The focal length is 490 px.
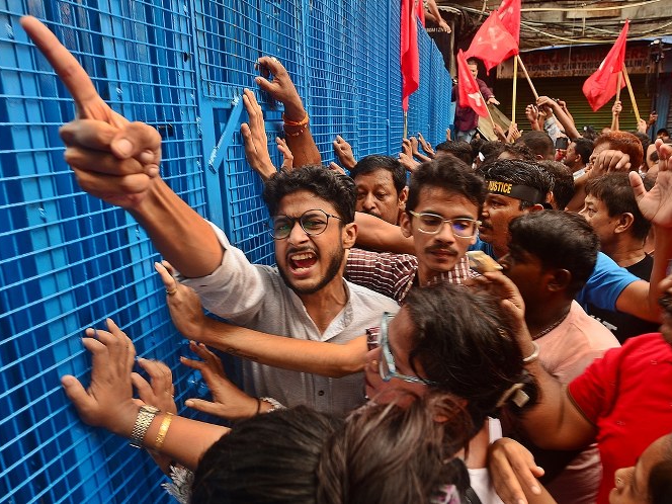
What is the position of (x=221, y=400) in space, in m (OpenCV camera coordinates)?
(-0.34, 0.44, 1.47)

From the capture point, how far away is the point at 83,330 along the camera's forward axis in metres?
1.12

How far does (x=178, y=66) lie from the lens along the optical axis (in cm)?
142

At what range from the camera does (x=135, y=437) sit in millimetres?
1193

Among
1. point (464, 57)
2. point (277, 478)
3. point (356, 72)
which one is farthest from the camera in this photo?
point (464, 57)

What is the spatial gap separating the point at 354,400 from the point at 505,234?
4.13 feet

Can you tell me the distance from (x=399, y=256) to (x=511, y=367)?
101cm

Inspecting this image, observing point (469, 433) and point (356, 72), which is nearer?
point (469, 433)

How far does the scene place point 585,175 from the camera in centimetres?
389

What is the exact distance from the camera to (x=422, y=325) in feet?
3.76

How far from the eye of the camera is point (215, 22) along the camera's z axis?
1.62 m

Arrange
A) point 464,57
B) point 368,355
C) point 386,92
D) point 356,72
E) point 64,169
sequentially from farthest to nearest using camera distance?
point 464,57 → point 386,92 → point 356,72 → point 368,355 → point 64,169

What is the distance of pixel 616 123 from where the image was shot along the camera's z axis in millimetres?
6429

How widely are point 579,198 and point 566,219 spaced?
2.32 m

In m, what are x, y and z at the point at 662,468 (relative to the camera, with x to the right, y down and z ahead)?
(0.57, 0.38, 0.87)

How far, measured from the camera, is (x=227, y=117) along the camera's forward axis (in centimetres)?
175

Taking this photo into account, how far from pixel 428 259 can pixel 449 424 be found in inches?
34.9

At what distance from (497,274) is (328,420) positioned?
0.84m

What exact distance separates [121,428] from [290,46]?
70.4 inches

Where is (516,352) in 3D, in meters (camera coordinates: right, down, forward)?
(0.42, 0.24, 1.16)

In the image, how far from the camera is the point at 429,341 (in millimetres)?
1133

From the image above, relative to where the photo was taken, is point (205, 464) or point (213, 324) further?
point (213, 324)

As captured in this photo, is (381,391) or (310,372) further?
(310,372)
